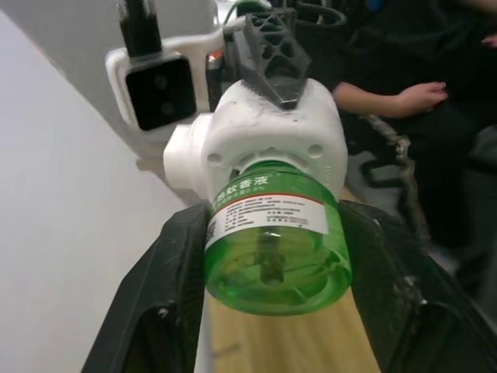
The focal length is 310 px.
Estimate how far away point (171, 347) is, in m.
0.06
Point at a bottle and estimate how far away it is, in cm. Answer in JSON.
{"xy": [272, 245], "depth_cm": 7.5}
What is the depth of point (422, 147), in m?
0.95
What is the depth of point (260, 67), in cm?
11.1
